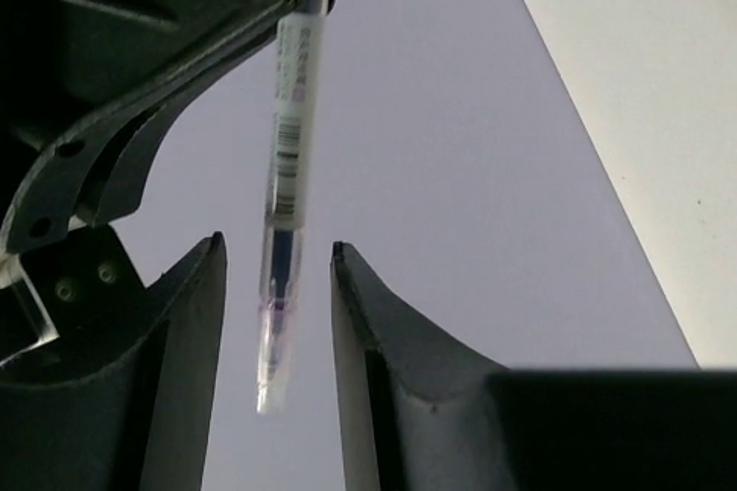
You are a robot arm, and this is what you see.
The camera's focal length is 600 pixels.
How far should I advance the hand so its fingertips are level with the white barcode label @ (300, 31) (metres)? Reply in plain English.

The approach depth from the fingertips to the white barcode label @ (300, 31) is about 0.019 m.

The white barcode label @ (300, 31) sideways from the fingers: how far (metres)? Reply in plain English.

The left-right offset of the white barcode label @ (300, 31) with respect to the end effector is 0.005 m right.

